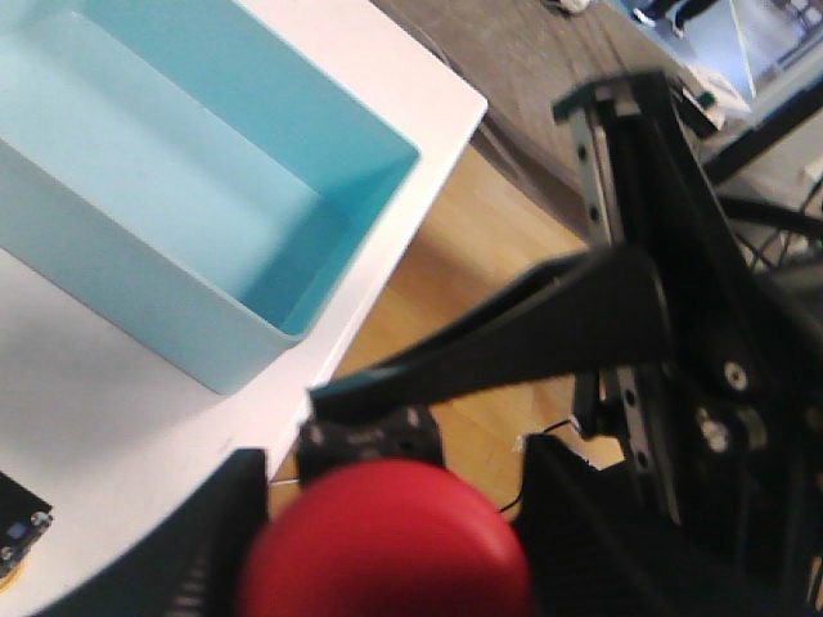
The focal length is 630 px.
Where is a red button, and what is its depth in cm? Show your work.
Position in the image: (387, 546)
Edges: (259, 538), (516, 538)
Size in the image = 516 − 259 = 257 px
Real size ≈ 3.9 cm
Depth = focal length × real size ÷ size in the image = 630 × 3.9 ÷ 257 = 9.6 cm
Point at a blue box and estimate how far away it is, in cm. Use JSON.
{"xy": [194, 207], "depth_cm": 47.6}
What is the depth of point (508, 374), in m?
0.15
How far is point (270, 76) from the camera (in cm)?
52.7
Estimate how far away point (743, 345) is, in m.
0.15
